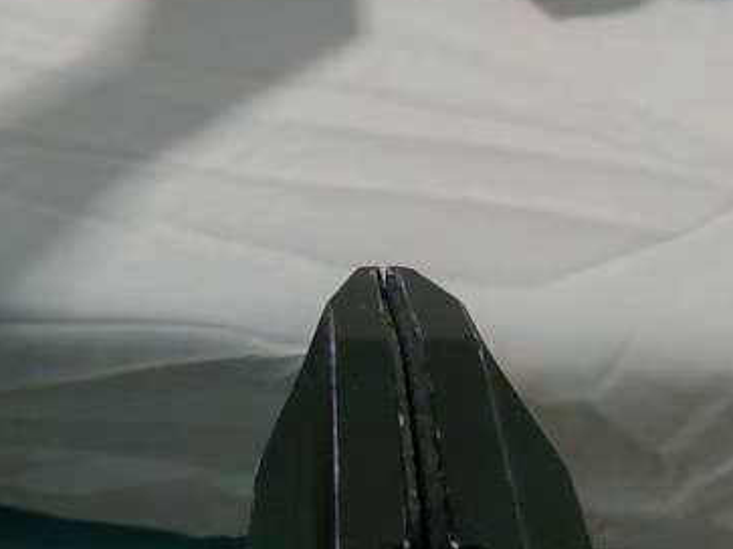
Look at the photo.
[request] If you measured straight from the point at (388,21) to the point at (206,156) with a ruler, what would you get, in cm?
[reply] 7.1 cm.
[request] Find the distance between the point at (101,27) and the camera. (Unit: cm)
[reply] 24.8 cm.
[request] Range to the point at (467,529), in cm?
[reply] 7.0 cm.
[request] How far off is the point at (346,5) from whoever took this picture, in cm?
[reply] 25.2 cm.
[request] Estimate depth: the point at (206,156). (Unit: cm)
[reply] 23.2 cm.
